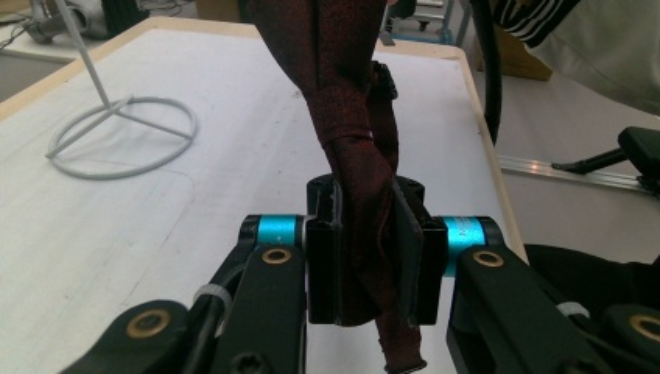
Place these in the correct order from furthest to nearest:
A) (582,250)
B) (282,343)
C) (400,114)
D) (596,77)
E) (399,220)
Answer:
1. (582,250)
2. (400,114)
3. (596,77)
4. (399,220)
5. (282,343)

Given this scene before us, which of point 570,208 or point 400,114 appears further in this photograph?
point 570,208

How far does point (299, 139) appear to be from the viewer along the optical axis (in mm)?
354

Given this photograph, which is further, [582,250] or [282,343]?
[582,250]

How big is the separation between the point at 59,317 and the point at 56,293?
19mm

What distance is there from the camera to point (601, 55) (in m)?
0.28

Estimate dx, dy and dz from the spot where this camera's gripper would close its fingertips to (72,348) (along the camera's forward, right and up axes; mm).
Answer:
(84, -162, -88)

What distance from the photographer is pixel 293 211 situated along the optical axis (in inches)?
11.09

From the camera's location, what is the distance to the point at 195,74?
0.45m

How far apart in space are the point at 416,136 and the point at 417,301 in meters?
0.31

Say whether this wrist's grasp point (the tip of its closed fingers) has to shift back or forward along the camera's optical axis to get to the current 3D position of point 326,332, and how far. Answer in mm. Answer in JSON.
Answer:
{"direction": "forward", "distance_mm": 98}

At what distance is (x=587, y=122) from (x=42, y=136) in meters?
2.00

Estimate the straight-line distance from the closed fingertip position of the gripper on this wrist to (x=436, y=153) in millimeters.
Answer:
259

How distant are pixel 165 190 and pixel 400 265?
0.26m

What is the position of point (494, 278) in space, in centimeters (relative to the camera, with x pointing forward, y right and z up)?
(6.4, 3.1, -1.7)

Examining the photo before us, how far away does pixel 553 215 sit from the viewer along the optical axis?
1.16 meters

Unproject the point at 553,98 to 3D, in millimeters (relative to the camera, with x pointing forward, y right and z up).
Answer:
(1754, 1166, 460)

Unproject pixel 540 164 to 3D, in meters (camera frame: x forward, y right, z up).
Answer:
(1.357, 0.851, 0.091)

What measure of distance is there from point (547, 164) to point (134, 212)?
4.939 ft

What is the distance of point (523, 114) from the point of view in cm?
163.2

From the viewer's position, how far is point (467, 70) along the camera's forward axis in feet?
1.62

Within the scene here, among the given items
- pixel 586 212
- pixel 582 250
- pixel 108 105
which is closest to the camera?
pixel 108 105

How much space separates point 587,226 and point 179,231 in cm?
131.1

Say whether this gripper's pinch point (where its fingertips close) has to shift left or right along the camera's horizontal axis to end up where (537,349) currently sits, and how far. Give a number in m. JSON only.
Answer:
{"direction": "right", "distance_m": 0.020}

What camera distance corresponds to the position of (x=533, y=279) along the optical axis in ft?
0.21

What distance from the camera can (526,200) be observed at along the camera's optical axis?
3.955 ft

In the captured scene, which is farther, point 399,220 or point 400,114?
point 400,114
